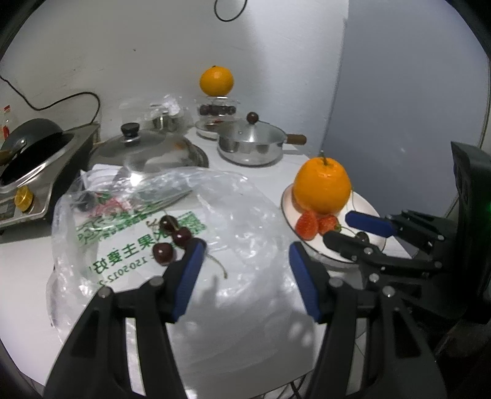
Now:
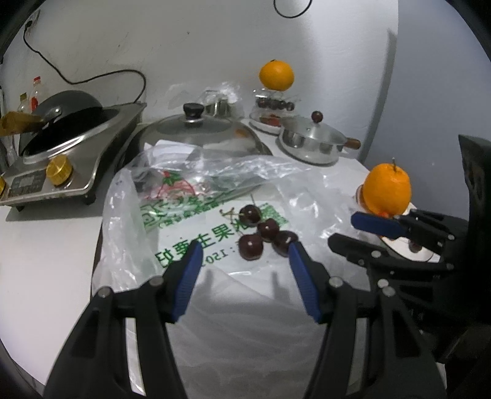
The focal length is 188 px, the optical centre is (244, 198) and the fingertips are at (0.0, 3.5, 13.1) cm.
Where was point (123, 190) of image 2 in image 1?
[62, 213]
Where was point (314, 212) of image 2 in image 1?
[230, 216]
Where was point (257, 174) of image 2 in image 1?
[172, 187]
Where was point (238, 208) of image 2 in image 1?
[158, 219]
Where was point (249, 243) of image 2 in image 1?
[159, 251]
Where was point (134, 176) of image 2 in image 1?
[74, 199]
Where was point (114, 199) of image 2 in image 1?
[57, 221]
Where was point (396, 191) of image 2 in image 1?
[326, 187]
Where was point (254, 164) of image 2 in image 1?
[168, 178]
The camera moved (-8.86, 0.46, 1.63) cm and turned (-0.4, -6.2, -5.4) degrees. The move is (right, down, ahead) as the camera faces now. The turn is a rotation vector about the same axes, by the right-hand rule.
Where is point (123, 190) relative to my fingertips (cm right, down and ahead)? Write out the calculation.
Match in image 1: (62, 213)
Lens distortion: too large to triangulate
Estimated depth: about 15.0 cm
Right of the camera: about -11.4 cm
Down from the camera: about -0.7 cm
From the fingertips = (right, down, depth) - fingertips = (-11.4, -0.7, 15.0) - (0.0, 3.5, 13.1) = (-11.4, -4.2, 1.9) cm
Between the fingers? no
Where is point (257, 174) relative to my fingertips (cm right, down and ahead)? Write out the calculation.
Match in image 1: (172, 187)
Lens distortion: too large to triangulate
Estimated depth: about 24.5 cm
Right of the camera = (x - centre x) * depth / focal length = (257 - 244) * 24.5 / 188 = 1.7 cm
Down from the camera = (y - centre y) * depth / focal length = (174 - 198) * 24.5 / 188 = -3.1 cm
From the fingertips = (right, down, depth) - fingertips = (1.7, -3.1, 24.5) - (0.0, 3.5, 13.1) = (1.7, -6.6, 11.4) cm
Between the fingers? no
